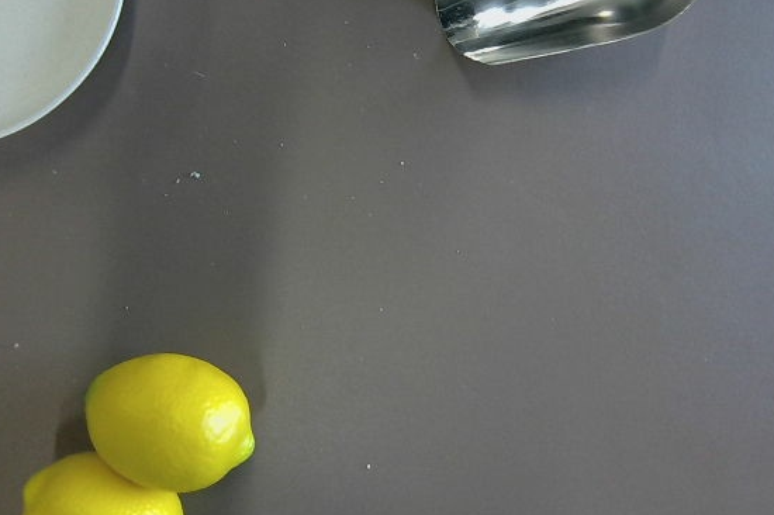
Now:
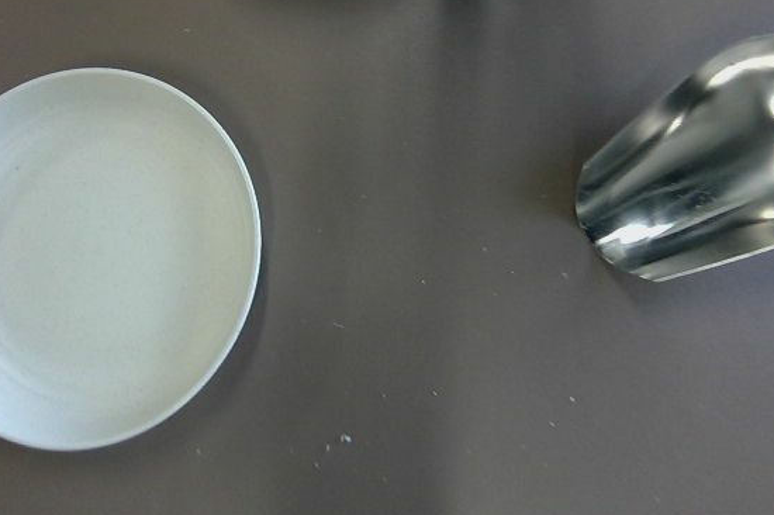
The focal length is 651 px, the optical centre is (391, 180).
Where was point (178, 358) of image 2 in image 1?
[37, 82]
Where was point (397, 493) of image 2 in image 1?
[237, 226]
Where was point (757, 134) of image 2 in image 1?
out of view
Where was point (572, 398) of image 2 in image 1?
[403, 164]
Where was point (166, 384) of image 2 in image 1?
[24, 105]
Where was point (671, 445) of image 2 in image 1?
[481, 211]
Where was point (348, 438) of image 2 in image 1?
[197, 174]
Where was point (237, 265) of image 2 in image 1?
[103, 1]
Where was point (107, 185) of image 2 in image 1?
out of view
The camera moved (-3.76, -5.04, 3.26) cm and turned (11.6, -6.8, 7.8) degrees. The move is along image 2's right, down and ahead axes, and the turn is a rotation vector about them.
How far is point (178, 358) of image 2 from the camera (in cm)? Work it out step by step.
In image 1: (37, 82)
Lens distortion: small
Without the rotation = (37, 82) rotated by (-11.6, 6.8, -7.8) degrees = (132, 257)
Disparity in y = 257 - 358 = -101 px
Pixels from centre = 257 - 180 = 77 px
Depth = (focal length * move down - pixels from centre * move ahead) / disparity = (651 * (-5.04) - 77 * 3.26) / (-101) = (-3281.04 - 251.02) / (-101) = -3532.06 / (-101) = 35.0 cm
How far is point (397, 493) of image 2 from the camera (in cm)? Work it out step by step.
In image 1: (237, 226)
Lens distortion: small
Without the rotation = (237, 226) rotated by (-11.6, 6.8, -7.8) degrees = (329, 376)
Disparity in y = 376 - 493 = -117 px
Pixels from centre = 376 - 180 = 196 px
Depth = (focal length * move down - pixels from centre * move ahead) / disparity = (651 * (-5.04) - 196 * 3.26) / (-117) = (-3281.04 - 638.96) / (-117) = -3920 / (-117) = 33.5 cm
